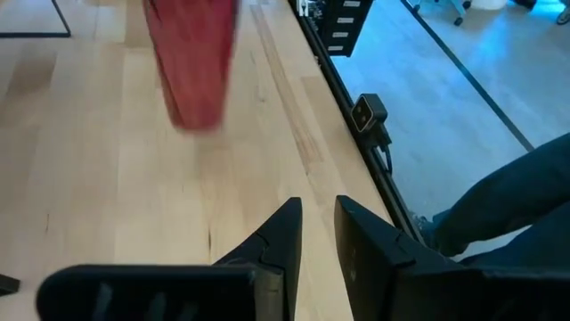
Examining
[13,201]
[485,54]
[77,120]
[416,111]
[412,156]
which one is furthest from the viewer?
[485,54]

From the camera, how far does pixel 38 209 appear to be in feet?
1.034

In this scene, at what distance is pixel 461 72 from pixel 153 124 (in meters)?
3.072

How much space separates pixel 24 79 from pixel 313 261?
0.477 meters

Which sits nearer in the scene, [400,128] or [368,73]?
[400,128]

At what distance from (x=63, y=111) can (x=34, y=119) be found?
34 mm

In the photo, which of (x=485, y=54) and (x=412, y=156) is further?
(x=485, y=54)

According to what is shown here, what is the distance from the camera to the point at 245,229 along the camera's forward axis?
1.140 ft

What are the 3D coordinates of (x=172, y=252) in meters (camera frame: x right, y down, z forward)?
(-0.127, 0.098, 0.317)

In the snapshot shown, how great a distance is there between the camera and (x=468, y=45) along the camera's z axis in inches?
120.63

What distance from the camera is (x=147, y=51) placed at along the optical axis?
48.9cm

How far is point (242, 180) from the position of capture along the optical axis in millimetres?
384

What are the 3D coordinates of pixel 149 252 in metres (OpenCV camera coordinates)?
(-0.151, 0.097, 0.313)

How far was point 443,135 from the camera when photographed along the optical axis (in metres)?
2.150

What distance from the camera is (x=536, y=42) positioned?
341.1 centimetres

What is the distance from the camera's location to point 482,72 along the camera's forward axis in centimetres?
279.5

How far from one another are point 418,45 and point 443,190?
5.662 feet

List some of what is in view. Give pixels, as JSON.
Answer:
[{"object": "tumbler", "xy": [193, 58]}]
